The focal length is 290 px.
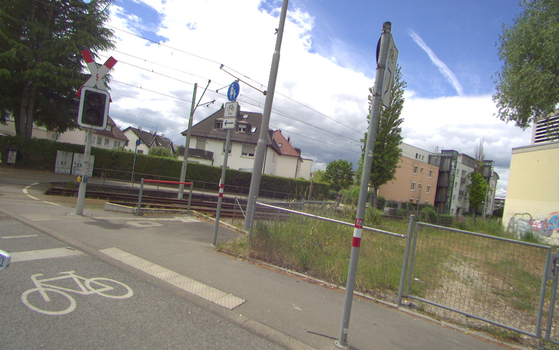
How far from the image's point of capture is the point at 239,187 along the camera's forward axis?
21.8 meters

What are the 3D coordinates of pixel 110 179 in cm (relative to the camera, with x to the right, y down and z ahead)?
(-1187, -24, 2005)

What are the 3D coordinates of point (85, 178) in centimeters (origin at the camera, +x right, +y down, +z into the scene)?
(-1238, -25, 1824)

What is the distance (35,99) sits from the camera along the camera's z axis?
58.7ft

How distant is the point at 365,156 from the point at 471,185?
38.9 m

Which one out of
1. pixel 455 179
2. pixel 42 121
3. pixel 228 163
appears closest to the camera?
pixel 42 121

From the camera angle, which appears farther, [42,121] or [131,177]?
[42,121]

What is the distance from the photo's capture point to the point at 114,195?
50.1ft

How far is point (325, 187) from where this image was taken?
31.7m

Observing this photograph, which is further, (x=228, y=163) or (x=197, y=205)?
(x=228, y=163)

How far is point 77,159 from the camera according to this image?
60.8ft

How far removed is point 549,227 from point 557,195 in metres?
2.10

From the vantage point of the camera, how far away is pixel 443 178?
176 feet

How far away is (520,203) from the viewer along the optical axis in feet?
74.6

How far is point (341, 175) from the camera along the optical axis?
216 ft

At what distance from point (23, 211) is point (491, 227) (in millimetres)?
25366

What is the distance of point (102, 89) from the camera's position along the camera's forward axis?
24.9 feet

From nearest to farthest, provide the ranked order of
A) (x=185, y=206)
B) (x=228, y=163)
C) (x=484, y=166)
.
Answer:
(x=185, y=206) → (x=228, y=163) → (x=484, y=166)

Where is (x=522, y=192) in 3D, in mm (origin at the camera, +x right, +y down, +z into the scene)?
(19102, 762, 22708)

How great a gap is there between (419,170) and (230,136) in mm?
32327

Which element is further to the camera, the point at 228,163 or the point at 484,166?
the point at 484,166

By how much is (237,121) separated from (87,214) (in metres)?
5.20

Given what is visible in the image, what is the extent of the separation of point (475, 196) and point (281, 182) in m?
54.2
